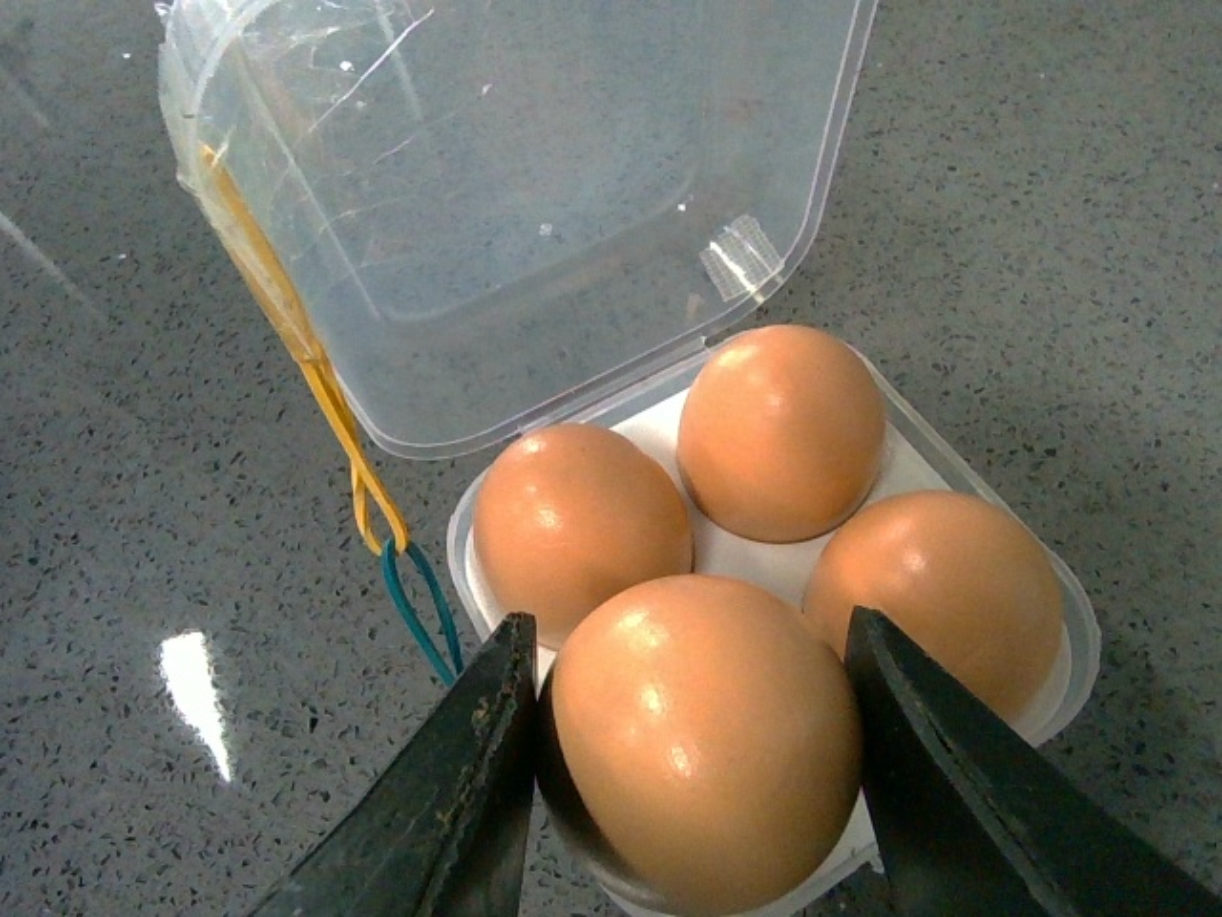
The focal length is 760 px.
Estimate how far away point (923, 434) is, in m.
0.155
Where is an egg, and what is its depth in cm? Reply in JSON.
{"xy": [701, 768], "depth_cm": 7.7}
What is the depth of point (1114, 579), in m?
0.171
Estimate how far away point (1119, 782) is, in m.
0.150
